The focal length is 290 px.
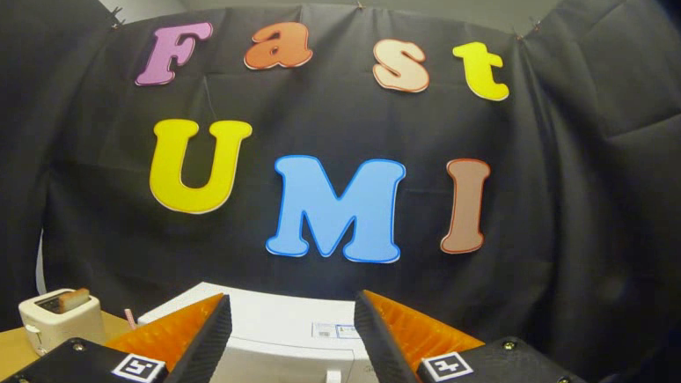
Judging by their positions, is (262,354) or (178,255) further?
(178,255)

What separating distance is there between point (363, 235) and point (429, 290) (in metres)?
0.251

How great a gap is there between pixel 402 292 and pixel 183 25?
4.115ft

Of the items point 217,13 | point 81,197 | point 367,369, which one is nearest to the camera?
point 367,369

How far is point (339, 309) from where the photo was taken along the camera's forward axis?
547 millimetres

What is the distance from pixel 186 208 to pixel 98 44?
944mm

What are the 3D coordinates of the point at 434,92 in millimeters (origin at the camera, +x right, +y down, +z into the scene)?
(282, -324, 764)

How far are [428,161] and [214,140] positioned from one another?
0.572 metres

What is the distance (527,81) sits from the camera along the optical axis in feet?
2.633

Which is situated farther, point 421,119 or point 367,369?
point 421,119

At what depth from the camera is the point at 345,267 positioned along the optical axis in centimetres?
68.0

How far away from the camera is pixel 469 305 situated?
0.693 metres

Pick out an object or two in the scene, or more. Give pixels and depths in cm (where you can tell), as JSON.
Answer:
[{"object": "small white toaster", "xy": [60, 317]}, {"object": "microwave", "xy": [289, 369], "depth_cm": 32.7}]

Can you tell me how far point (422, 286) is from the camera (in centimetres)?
69.0

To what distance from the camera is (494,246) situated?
71.1 cm

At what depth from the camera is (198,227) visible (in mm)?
676

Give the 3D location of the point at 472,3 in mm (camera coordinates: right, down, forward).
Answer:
(1039, -1513, 1477)

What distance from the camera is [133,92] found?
726 mm
